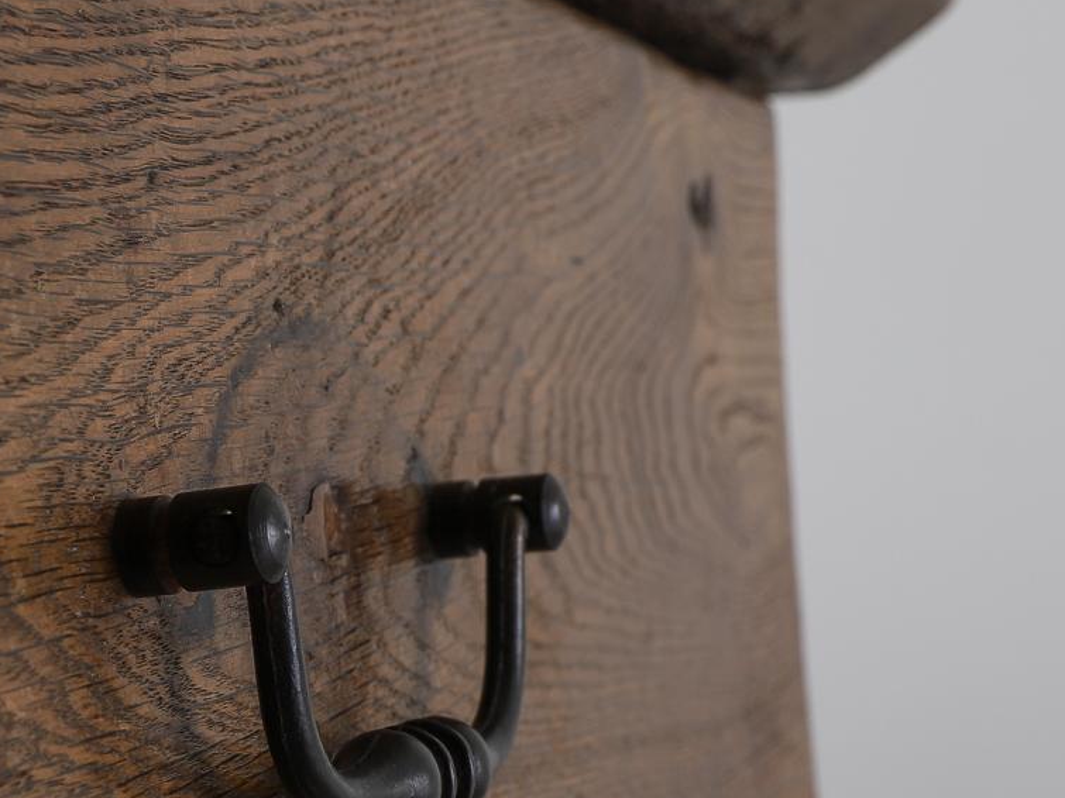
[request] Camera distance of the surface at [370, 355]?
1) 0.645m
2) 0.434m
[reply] 1
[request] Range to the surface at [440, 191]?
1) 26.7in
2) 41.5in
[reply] 1
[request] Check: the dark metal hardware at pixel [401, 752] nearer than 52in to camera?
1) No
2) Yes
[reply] 2
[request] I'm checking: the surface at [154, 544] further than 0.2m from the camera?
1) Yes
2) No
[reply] 1
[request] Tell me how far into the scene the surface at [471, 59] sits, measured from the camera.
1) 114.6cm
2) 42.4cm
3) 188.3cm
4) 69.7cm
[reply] 4
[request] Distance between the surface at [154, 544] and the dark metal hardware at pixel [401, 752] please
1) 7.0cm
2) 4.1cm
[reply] 1
